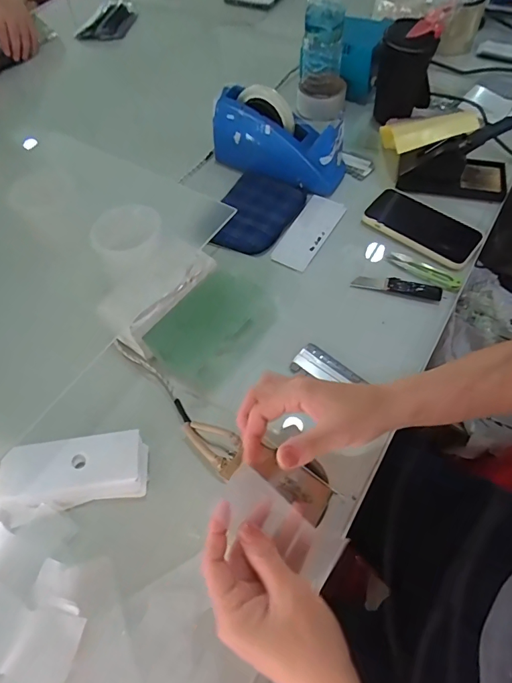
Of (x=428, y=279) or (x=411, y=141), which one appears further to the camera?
(x=411, y=141)

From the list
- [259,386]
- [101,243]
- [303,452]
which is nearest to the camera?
[303,452]

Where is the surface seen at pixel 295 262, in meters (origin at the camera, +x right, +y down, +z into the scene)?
(0.056, -0.112, 0.587)

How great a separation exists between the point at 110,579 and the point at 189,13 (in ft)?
3.957

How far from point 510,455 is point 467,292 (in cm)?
38.8

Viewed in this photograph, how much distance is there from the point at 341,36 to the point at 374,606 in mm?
856

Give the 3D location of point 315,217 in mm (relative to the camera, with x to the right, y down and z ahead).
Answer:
(91, -188, 624)

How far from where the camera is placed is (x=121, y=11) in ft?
3.122

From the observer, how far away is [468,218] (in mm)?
607

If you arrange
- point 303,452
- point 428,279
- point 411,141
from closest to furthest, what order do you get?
point 303,452, point 428,279, point 411,141

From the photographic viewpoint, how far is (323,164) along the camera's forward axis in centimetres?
62.2

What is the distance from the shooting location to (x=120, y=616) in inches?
14.29

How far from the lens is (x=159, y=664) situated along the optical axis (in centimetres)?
34.7

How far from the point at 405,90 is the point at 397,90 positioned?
0.014 metres

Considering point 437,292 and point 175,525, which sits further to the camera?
point 437,292

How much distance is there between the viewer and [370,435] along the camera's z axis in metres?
0.316

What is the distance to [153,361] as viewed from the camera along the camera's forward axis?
0.503 m

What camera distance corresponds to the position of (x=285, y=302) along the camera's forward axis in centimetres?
56.8

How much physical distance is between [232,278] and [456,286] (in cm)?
30.0

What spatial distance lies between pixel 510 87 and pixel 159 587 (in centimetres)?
101.0

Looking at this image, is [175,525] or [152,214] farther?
[152,214]

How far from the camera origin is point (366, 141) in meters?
0.725

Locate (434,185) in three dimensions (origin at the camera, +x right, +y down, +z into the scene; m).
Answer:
(0.280, -0.244, 0.643)
